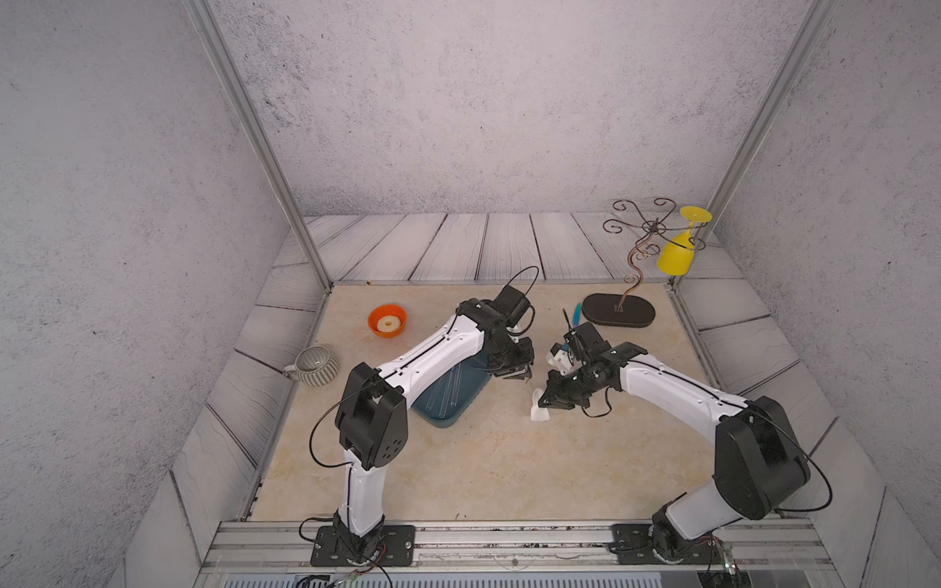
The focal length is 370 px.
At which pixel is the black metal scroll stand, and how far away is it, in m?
(627, 310), 1.129 m
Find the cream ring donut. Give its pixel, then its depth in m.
(385, 323), 1.077 m
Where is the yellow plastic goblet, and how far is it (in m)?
(676, 257), 0.988 m
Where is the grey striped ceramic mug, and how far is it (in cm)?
(307, 368), 100.8 cm
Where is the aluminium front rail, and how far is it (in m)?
(514, 547), 0.756 m
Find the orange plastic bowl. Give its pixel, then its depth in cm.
(386, 320), 108.6 cm
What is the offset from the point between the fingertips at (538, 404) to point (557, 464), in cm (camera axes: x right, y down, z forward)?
4.6, 14.1, 1.0
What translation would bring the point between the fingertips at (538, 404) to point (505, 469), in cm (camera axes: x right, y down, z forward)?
-7.6, 15.0, 0.5
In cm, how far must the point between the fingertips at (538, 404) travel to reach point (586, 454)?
17.4
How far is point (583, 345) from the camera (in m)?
0.71
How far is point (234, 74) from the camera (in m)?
0.79
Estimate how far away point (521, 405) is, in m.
0.95
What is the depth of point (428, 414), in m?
0.92
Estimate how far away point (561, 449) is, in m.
0.88
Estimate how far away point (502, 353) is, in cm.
72.1
